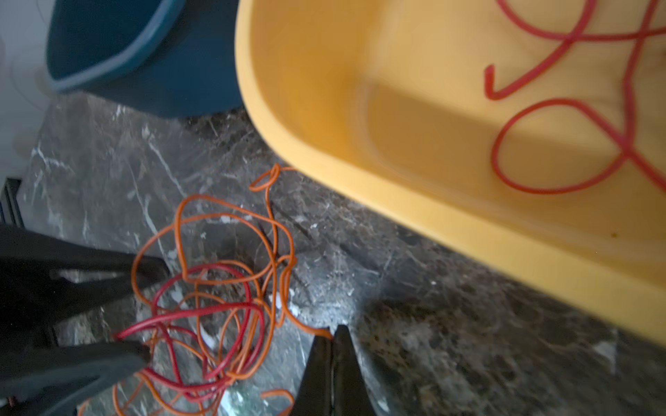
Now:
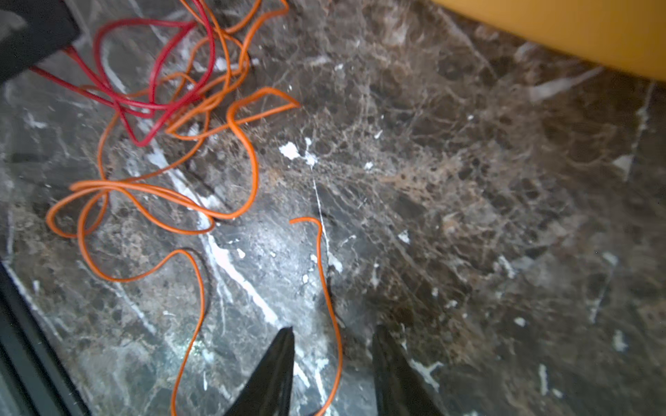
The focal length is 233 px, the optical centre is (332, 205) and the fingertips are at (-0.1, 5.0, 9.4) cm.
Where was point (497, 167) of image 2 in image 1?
[467, 339]
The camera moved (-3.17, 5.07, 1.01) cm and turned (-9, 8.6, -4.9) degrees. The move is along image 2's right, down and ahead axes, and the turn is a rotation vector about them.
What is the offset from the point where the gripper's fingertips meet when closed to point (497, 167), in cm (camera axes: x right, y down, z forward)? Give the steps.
In image 1: (467, 339)
Lens distortion: small, but non-square pixels can throw off triangulation
Estimated depth ≈ 9.2 cm
Right of the camera = (x - centre x) × depth / focal length = (497 - 332) × 9.2 / 233 = 6.5 cm
Down from the camera = (y - centre y) × depth / focal length = (167 - 205) × 9.2 / 233 = -1.5 cm
From the fingertips = (right, down, depth) - fingertips = (6.5, -1.5, 9.2) - (-0.1, 5.0, 9.4) = (6.6, -6.5, -0.2) cm
Between the fingers? no
